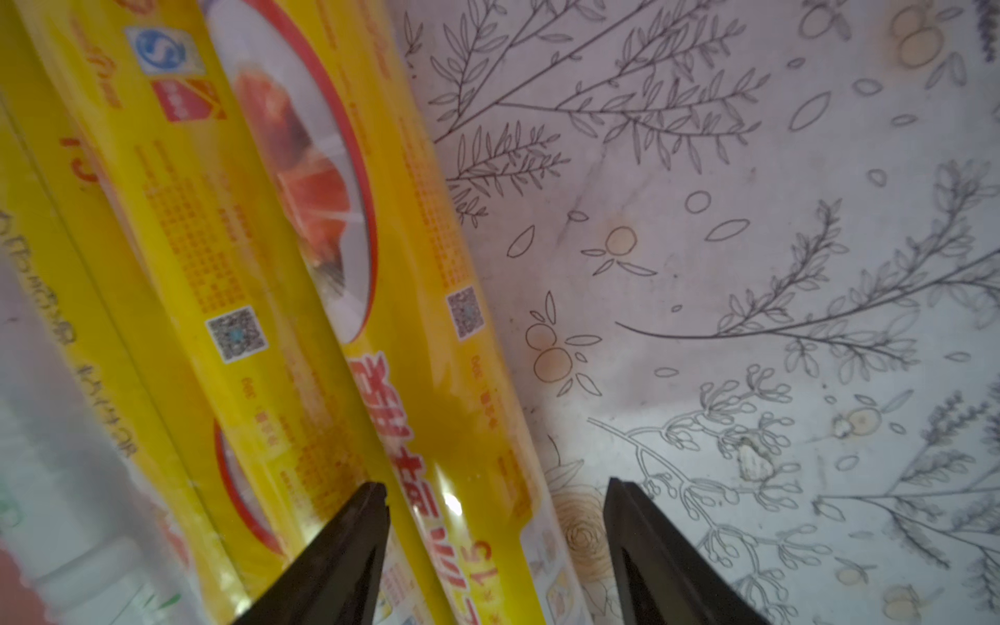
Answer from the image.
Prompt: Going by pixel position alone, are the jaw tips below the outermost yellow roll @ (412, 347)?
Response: yes

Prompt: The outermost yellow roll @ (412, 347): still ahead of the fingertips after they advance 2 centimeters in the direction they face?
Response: no

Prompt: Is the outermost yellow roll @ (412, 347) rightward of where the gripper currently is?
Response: no

